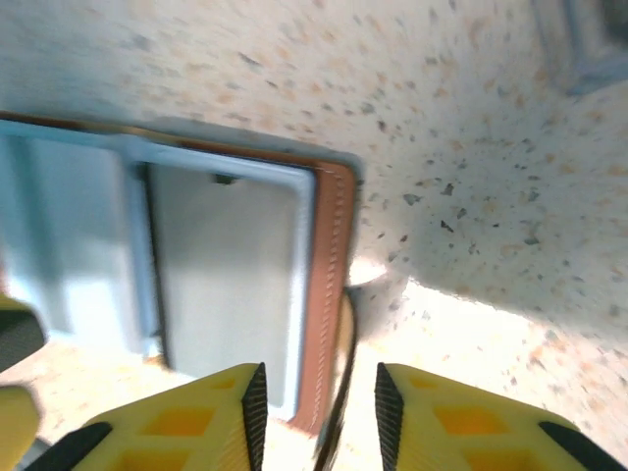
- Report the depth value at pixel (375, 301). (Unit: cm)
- around 12.0 cm
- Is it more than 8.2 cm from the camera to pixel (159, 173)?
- yes
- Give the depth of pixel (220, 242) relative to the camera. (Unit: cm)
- around 12.1 cm
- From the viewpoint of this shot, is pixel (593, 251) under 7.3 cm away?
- no
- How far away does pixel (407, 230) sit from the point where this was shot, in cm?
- around 10.8 cm
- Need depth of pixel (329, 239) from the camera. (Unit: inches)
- around 4.4 in
